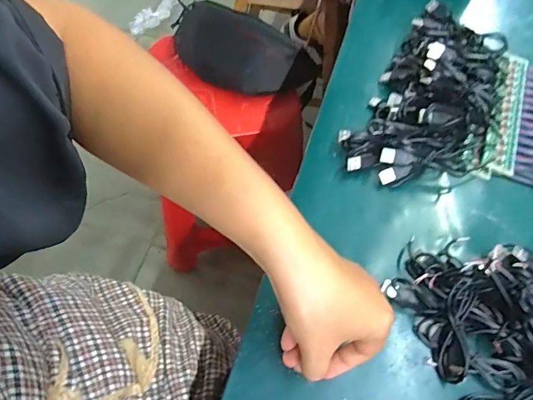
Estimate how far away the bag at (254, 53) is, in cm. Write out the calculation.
Opposite edges: (174, 29), (315, 80)
Real size ~ 27.6 cm
Size in the image = sqrt((315 - 174)**2 + (80 - 29)**2) = 150 px
Focal length ~ 410 px
Depth = focal length * real size / size in the image = 410 * 27.6 / 150 = 75.4 cm
